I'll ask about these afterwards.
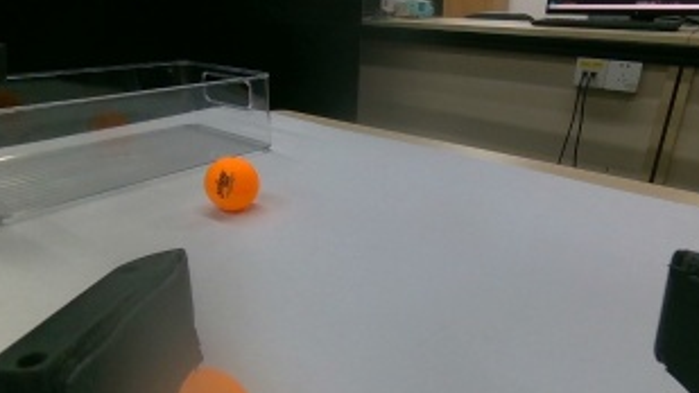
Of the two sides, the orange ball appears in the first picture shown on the left.
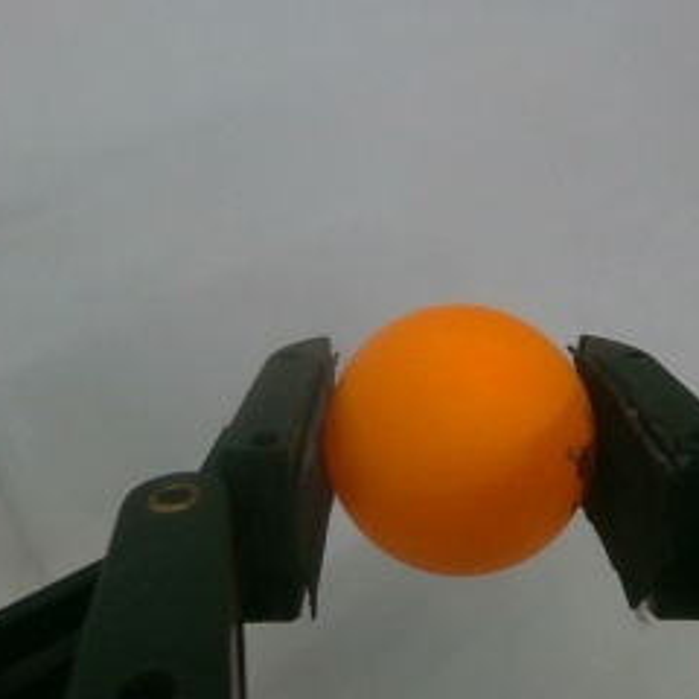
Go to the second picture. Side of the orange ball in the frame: right.
